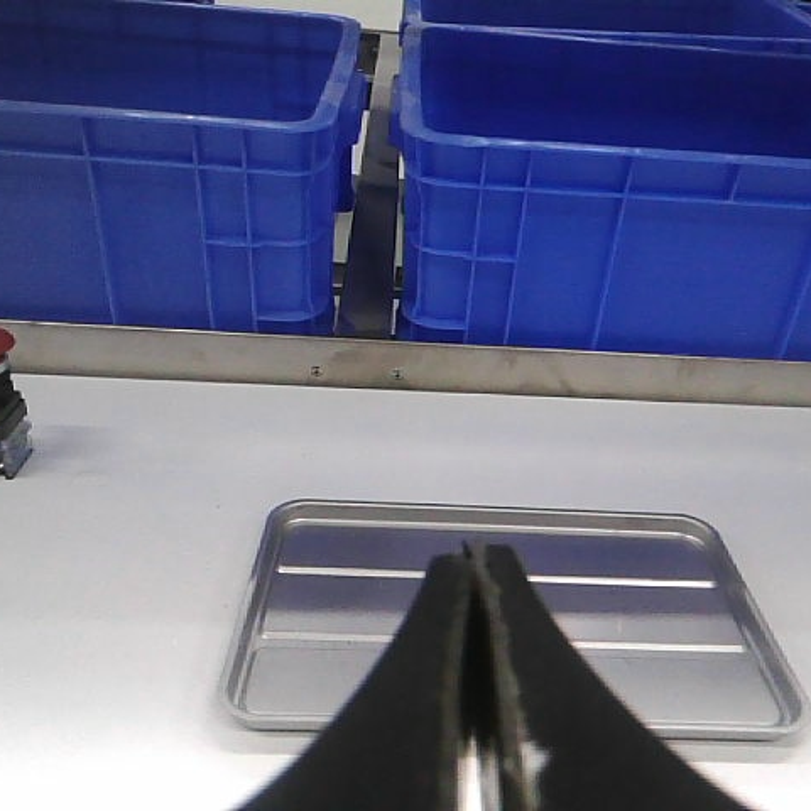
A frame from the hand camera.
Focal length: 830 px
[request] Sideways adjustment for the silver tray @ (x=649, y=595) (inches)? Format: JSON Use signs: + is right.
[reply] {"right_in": 3.5}
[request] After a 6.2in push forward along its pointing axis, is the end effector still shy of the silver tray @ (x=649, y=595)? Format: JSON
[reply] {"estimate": true}
